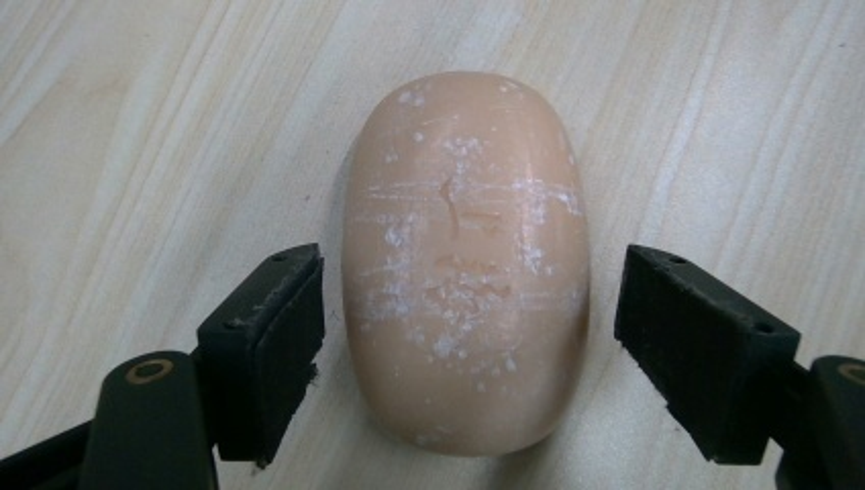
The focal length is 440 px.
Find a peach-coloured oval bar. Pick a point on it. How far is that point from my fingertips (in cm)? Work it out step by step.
Where the fingertips would meet: at (470, 274), depth ~ 11.4 cm
Peach-coloured oval bar: at (466, 239), depth ~ 9.6 cm
Ahead = object depth - fingertip depth = 9.6 - 11.4 = -1.8 cm
Right of the fingertips ~ -0.2 cm
Down from the fingertips ~ -0.9 cm
Distance = sqrt(ahead**2 + right**2 + down**2) = sqrt((-1.8)**2 + (-0.2)**2 + (-0.9)**2) = 2.0 cm
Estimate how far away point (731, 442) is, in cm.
6.8
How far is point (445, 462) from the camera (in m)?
0.117
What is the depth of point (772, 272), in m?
0.120
